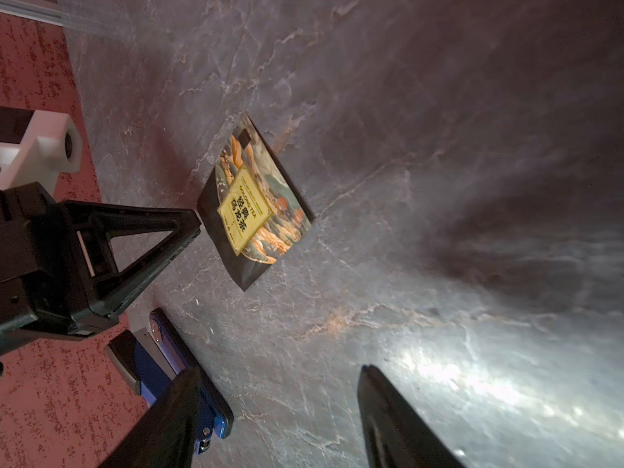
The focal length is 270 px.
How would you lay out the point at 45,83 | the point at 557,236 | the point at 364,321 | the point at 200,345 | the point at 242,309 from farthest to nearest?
1. the point at 45,83
2. the point at 200,345
3. the point at 242,309
4. the point at 364,321
5. the point at 557,236

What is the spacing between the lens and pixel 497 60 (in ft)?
0.314

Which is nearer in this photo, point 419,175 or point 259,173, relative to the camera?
point 419,175

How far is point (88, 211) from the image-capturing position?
0.153 meters

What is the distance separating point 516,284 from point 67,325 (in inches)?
8.66

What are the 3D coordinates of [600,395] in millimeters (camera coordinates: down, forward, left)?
(47, 101, -90)

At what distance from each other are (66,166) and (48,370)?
1.262 ft

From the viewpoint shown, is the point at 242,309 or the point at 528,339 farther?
the point at 242,309

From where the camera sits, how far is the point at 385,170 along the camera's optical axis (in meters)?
0.123

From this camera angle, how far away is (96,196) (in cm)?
41.7

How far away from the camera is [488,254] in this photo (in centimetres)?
10.9

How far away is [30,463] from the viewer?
35.9 cm

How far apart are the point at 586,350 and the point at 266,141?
15.3 cm

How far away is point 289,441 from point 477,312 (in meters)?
0.170

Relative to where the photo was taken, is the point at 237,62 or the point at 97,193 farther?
the point at 97,193

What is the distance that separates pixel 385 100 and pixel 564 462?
13.8cm

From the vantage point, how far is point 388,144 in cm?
12.1

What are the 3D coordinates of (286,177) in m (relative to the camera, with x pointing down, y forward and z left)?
(-0.030, 0.157, 0.016)

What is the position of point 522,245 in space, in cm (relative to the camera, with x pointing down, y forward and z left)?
(0.3, 10.3, -6.9)

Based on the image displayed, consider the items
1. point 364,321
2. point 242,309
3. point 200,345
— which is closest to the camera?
point 364,321

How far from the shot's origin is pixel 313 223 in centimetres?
15.3

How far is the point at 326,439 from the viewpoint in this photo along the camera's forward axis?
0.602ft

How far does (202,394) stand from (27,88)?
46.5 cm
